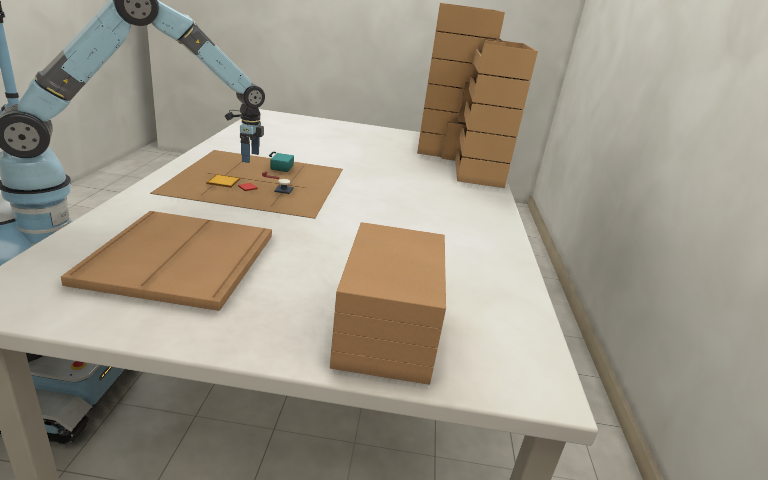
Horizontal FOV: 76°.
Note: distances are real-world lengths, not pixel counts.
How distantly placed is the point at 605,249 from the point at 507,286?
1314 millimetres

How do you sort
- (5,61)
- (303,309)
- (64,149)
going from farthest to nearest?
(64,149)
(5,61)
(303,309)

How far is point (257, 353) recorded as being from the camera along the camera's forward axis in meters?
1.09

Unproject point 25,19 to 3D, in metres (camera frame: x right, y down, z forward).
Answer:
(-2.124, -1.306, 2.933)

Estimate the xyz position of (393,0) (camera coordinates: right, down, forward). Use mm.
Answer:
(71, -1779, 3679)

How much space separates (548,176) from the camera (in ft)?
12.53

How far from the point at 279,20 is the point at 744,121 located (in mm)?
3244

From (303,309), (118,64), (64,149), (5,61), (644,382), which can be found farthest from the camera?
(118,64)

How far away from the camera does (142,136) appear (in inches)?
171.82

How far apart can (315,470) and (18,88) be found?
287.3 cm

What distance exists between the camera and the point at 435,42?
2.35 m

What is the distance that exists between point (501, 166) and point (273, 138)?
1.16 m

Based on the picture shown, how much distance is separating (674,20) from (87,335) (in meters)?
2.51

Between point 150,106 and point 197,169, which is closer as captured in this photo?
point 197,169

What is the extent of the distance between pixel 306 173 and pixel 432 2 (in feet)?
7.32

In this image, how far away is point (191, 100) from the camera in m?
4.17

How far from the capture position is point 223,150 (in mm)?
2280

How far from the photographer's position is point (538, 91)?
3.86 m

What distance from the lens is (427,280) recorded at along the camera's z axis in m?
1.06

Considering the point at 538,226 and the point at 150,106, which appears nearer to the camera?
the point at 538,226

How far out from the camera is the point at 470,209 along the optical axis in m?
1.99

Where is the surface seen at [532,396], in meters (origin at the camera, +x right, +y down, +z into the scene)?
(0.322, 0.339, 1.073)

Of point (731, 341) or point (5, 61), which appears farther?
point (5, 61)
